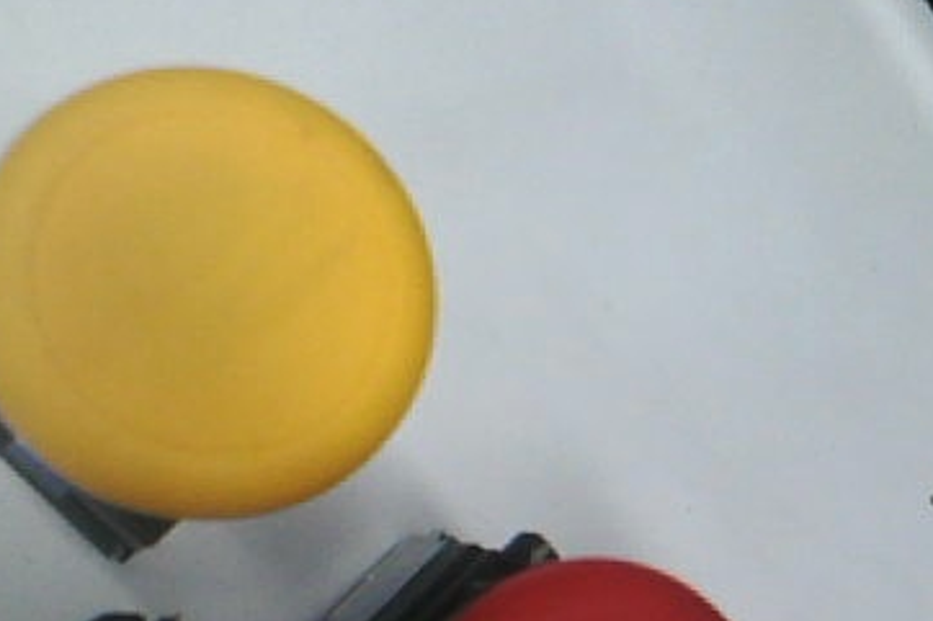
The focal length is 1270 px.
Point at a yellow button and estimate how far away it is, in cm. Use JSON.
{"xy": [202, 266], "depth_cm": 10.5}
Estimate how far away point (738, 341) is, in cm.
21.4
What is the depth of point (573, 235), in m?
0.204
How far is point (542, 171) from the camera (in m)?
0.203
